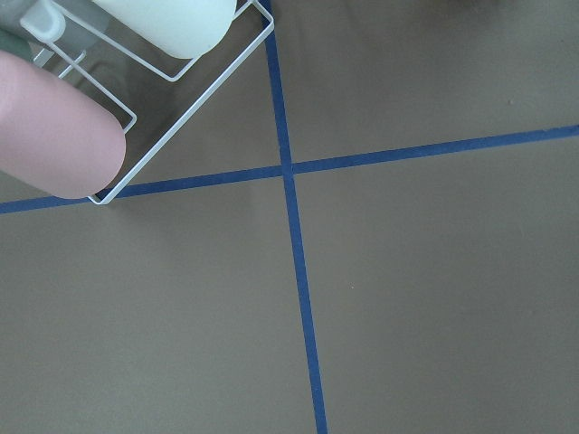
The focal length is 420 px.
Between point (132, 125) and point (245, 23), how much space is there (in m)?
0.14

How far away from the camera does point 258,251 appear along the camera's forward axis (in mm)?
386

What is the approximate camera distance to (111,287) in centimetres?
39.0

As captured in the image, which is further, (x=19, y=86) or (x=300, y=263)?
(x=300, y=263)

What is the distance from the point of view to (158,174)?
384 millimetres

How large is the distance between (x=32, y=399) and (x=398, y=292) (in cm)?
35.9

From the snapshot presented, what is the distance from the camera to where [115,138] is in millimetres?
311

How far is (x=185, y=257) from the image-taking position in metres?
0.39

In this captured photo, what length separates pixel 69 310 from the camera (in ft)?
1.28

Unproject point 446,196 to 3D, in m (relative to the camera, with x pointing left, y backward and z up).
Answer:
(-0.142, -0.381, 0.021)

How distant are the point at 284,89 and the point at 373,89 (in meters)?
0.08

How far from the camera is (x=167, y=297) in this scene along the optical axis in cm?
39.0

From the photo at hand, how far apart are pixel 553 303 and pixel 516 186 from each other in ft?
0.37

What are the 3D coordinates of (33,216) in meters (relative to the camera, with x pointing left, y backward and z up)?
(0.236, -0.388, 0.003)

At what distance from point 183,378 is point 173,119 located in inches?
9.42

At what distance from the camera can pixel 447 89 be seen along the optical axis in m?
0.38

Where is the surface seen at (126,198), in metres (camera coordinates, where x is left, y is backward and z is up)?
(0.150, -0.386, 0.019)

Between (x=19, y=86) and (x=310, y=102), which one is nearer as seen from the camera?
(x=19, y=86)

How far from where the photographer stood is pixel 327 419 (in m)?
0.39

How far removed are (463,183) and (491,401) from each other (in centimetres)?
20.5

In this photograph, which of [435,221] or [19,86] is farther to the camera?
[435,221]
